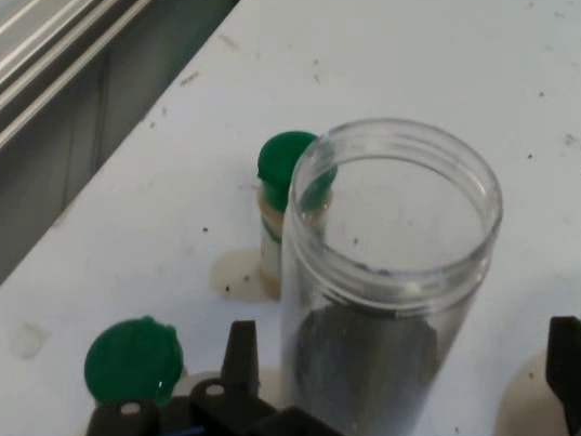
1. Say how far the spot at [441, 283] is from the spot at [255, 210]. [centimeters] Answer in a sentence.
distance from the spot at [441, 283] to the spot at [255, 210] is roughly 24.4 cm
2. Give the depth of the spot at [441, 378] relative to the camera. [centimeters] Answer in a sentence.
The distance from the camera to the spot at [441, 378] is 34.9 cm.
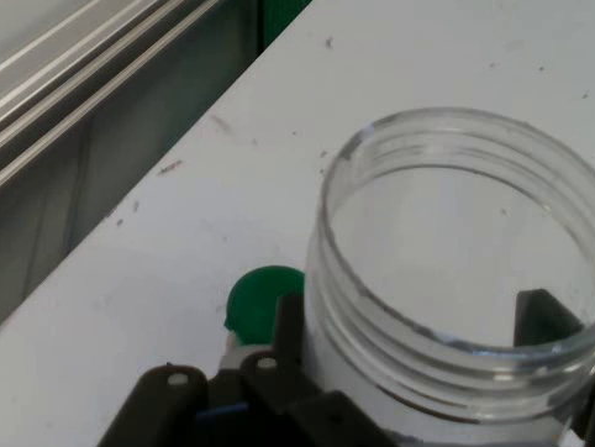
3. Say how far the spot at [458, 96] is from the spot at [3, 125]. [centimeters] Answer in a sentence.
distance from the spot at [458, 96] to the spot at [3, 125] is roughly 32.1 cm
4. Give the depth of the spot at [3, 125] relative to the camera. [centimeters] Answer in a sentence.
The distance from the camera to the spot at [3, 125] is 51.9 cm.
